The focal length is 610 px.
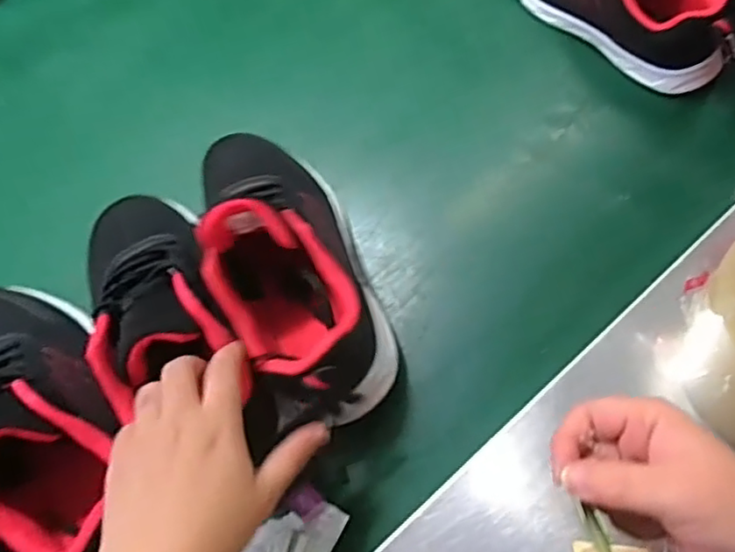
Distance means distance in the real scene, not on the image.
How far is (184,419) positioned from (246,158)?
0.24 metres

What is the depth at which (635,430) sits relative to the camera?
271mm

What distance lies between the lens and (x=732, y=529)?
237mm

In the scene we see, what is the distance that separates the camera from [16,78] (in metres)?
0.68

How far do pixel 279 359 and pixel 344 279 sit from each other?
0.216 feet

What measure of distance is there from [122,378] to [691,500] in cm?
33.6

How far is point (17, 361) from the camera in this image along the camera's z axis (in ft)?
1.52

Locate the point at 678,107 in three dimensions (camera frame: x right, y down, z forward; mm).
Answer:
(284, -153, 500)

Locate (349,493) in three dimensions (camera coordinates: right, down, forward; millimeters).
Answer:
(-7, 143, 430)

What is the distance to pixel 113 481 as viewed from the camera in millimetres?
346

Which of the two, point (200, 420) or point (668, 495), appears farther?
point (200, 420)

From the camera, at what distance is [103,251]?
1.688 feet

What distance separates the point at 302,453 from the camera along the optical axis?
0.37 meters

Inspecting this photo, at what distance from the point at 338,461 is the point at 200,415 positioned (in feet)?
0.39

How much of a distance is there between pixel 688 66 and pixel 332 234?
1.071 feet

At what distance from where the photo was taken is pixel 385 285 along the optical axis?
1.616ft

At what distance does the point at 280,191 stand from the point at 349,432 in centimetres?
18.2

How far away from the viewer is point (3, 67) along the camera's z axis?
686mm

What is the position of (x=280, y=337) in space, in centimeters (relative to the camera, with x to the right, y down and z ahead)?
(-5.4, 4.0, 44.3)
